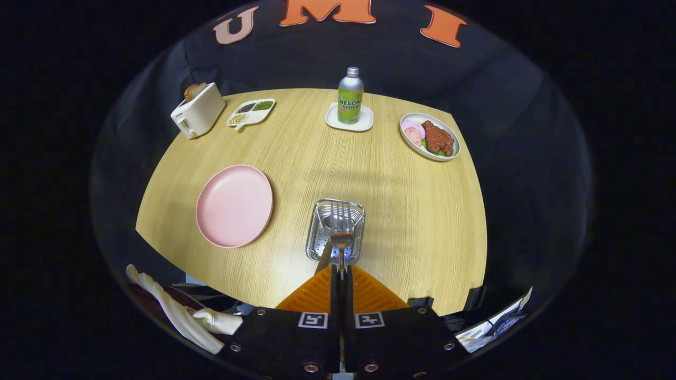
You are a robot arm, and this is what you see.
<question>I'd like the distance from the camera to the surface at (435, 93). Reply in plain English.</question>
<answer>Relative to the camera, the surface at (435, 93) sits at a depth of 51.5 cm.</answer>
<question>Depth reading at the surface at (254, 183)? Reply in plain English.</question>
<answer>The surface at (254, 183) is at a depth of 34.4 cm.</answer>
<question>Which is at less depth: the surface at (459, 148) or the surface at (225, 293)? Reply in plain English.</question>
<answer>Of the surface at (459, 148) and the surface at (225, 293), the one in front from the camera's view is the surface at (225, 293).</answer>
<question>Camera distance of the surface at (416, 132)? Reply in plain English.</question>
<answer>In camera coordinates, the surface at (416, 132) has a depth of 41.5 cm.</answer>
<question>Estimate how far from the lens the surface at (299, 102) is. Reply in plain English.</question>
<answer>In this image, the depth of the surface at (299, 102) is roughly 48.9 cm.</answer>
<question>What's the z-distance of the surface at (237, 278) from the camera? Reply in plain English.</question>
<answer>The surface at (237, 278) has a depth from the camera of 26.3 cm.</answer>
